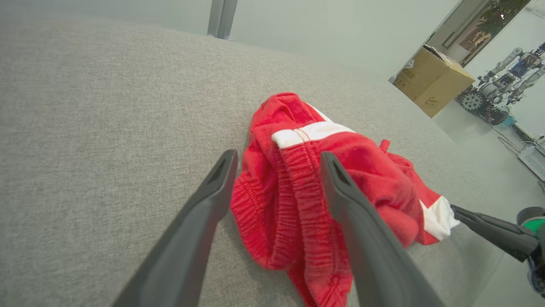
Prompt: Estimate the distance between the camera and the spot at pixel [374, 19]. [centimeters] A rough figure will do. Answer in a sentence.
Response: The depth is 76 centimetres.

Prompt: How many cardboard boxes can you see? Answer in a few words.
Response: Just one.

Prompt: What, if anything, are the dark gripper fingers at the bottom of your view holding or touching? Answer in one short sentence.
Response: They appear to be at a piece of red fabric with white parts, though it isn't clear whether they have gripped it.

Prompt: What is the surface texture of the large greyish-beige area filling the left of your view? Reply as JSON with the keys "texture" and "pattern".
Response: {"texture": "fine speckled, fabric-like", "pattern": "plain"}

